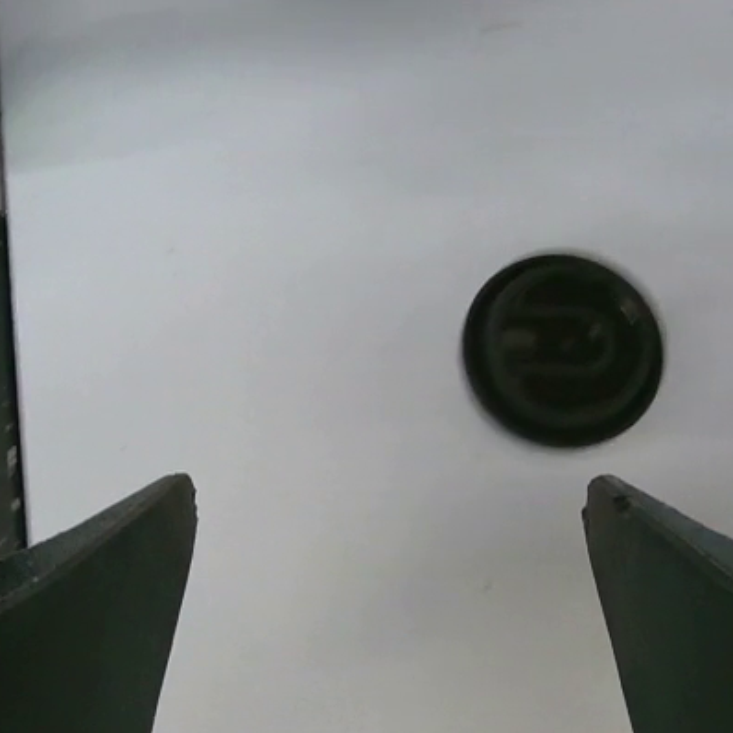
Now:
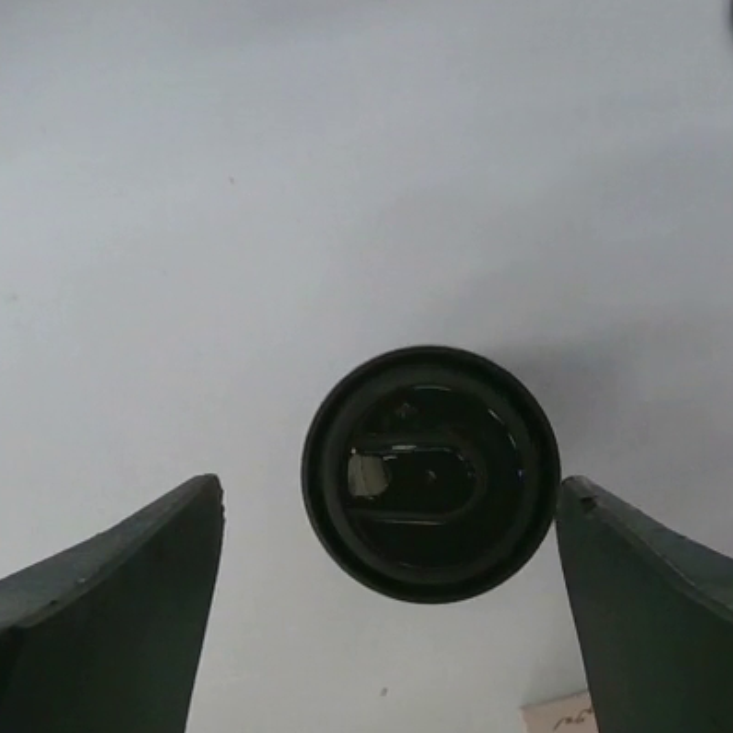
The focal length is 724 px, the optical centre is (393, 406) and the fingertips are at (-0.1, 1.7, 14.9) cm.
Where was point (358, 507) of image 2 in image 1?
[514, 363]
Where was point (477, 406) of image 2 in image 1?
[605, 289]
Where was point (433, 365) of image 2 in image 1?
[562, 263]
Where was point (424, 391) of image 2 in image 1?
[564, 277]
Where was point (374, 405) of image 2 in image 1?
[525, 289]
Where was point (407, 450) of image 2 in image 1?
[552, 320]
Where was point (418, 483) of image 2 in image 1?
[562, 344]
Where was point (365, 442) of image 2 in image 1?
[519, 314]
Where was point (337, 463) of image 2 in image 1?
[498, 329]
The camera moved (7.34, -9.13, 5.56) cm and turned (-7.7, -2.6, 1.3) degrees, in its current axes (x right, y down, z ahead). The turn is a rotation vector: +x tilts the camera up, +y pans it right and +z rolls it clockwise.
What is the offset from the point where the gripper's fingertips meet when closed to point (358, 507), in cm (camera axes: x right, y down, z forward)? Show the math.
In image 1: (514, 363)
Lens distortion: small
Without the rotation = (514, 363) rotated by (7.7, 2.6, -1.3) degrees = (548, 260)
Shift in y = 260 - 507 = -247 px
Pixels from centre = 260 - 406 = -146 px
Depth = (focal length * move down - pixels from centre * move ahead) / shift = (724 * (-9.13) - (-146) * 5.56) / (-247) = (-6610.12 - (-811.76)) / (-247) = -5798.36 / (-247) = 23.5 cm
Right of the camera = (x - centre x) * depth / focal length = (358 - 393) * 23.5 / 724 = -1.1 cm
Down from the camera = (y - centre y) * depth / focal length = (507 - 406) * 23.5 / 724 = 3.3 cm
Offset = (right, down, depth) - fingertips = (-1.1, 3.3, 23.5) - (-0.1, 1.7, 14.9) = (-1.0, 1.6, 8.6) cm
Would the fingertips close on that exact spot? no
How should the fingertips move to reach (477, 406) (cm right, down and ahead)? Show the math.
In image 1: (605, 289)
Lens distortion: small
Without the rotation = (605, 289) rotated by (7.7, 2.6, -1.3) degrees = (645, 178)
Shift in y = 178 - 406 = -228 px
Pixels from centre = 178 - 406 = -228 px
Depth = (focal length * move down - pixels from centre * move ahead) / shift = (724 * (-9.13) - (-228) * 5.56) / (-228) = (-6610.12 - (-1267.68)) / (-228) = -5342.44 / (-228) = 23.4 cm
Right of the camera = (x - centre x) * depth / focal length = (477 - 393) * 23.4 / 724 = 2.7 cm
Down from the camera = (y - centre y) * depth / focal length = (406 - 406) * 23.4 / 724 = 0.0 cm
Offset = (right, down, depth) - fingertips = (2.7, 0.0, 23.4) - (-0.1, 1.7, 14.9) = (2.8, -1.7, 8.5) cm
Would the fingertips close on that exact spot? no
